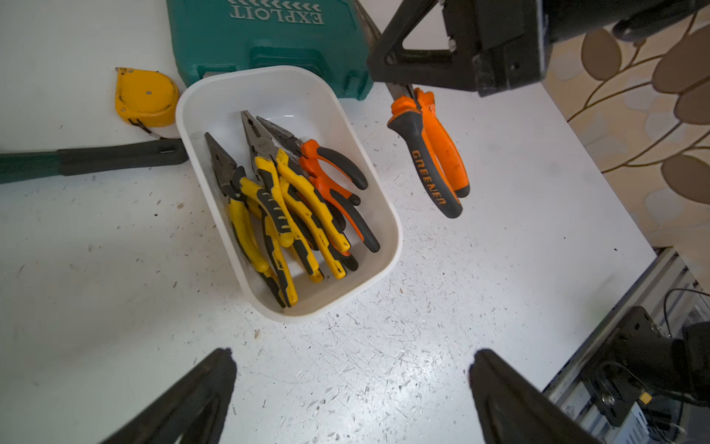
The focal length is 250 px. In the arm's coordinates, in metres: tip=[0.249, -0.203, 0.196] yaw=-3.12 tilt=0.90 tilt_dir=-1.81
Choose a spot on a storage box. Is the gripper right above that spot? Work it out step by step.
Storage box: at (392, 215)
Where the gripper would land: (300, 340)
Error right in the picture ≈ 0.081 m
Error up in the picture ≈ 0.115 m
Picture right, in the arm's axes = (cos(yaw), sin(yaw)) = (cos(-3.12), sin(-3.12)) = (-1.000, -0.022)
Picture up, in the arm's axes = (-sin(yaw), cos(yaw)) = (0.022, -1.000)
Move = error right × picture right + error up × picture up = 0.081 × (-1.000, -0.022) + 0.115 × (0.022, -1.000) = (-0.078, -0.117) m
Goal = tip + move = (0.249, -0.203) + (-0.078, -0.117) = (0.171, -0.320) m
Distance to move = √((-0.078)² + (-0.117)²) = 0.141 m
Lined up (within 0.02 m)? 0.141 ≥ 0.02, so no
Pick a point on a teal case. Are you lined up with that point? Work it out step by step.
Teal case: at (268, 41)
Where the gripper would land: (300, 340)
Error right in the picture ≈ -0.068 m
Error up in the picture ≈ 0.313 m
Picture right, in the arm's axes = (cos(yaw), sin(yaw)) = (cos(-3.12), sin(-3.12)) = (-1.000, -0.022)
Picture up, in the arm's axes = (-sin(yaw), cos(yaw)) = (0.022, -1.000)
Move = error right × picture right + error up × picture up = -0.068 × (-1.000, -0.022) + 0.313 × (0.022, -1.000) = (0.075, -0.312) m
Goal = tip + move = (0.249, -0.203) + (0.075, -0.312) = (0.324, -0.515) m
Distance to move = √(0.075² + (-0.312)²) = 0.321 m
Lined up (within 0.02 m)? 0.321 ≥ 0.02, so no
